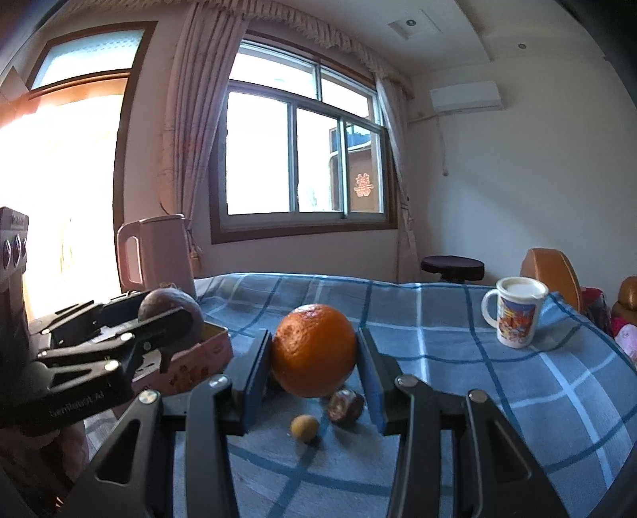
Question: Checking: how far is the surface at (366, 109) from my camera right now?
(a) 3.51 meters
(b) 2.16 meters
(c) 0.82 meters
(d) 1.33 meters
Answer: b

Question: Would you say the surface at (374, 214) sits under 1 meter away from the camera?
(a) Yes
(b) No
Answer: b

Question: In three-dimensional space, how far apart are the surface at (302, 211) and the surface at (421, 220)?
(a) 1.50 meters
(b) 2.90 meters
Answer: a

